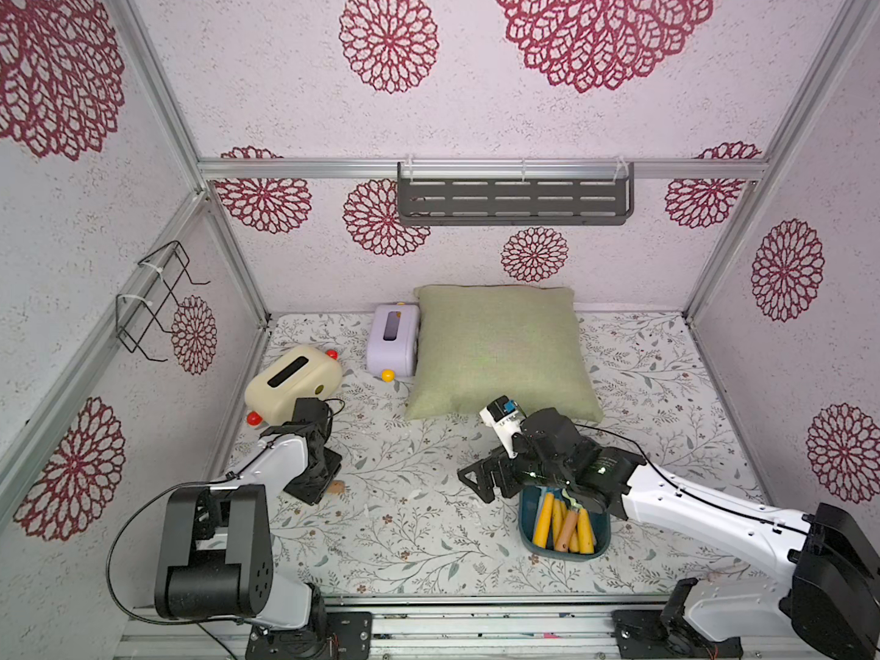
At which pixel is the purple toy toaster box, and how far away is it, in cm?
(395, 333), 106.7 cm
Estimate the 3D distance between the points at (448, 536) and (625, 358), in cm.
62.4
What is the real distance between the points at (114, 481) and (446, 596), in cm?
59.1
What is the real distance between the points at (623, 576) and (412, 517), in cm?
40.3
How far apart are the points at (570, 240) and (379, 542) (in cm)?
81.3
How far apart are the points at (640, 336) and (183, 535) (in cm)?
108.9
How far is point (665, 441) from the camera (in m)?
0.99
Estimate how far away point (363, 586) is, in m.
0.81
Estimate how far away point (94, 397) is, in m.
0.71
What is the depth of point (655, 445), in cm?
99.3
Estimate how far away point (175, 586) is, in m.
0.44
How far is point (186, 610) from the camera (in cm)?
43.8
